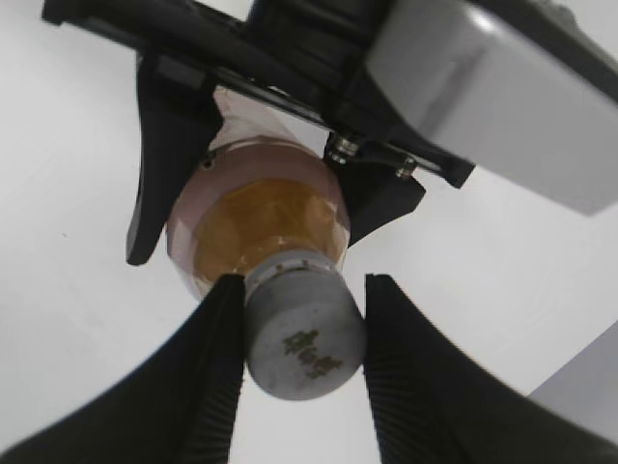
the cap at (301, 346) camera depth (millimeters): 107
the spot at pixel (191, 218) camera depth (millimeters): 141
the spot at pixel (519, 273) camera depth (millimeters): 377
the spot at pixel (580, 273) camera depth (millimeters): 386
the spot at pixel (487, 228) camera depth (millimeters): 356
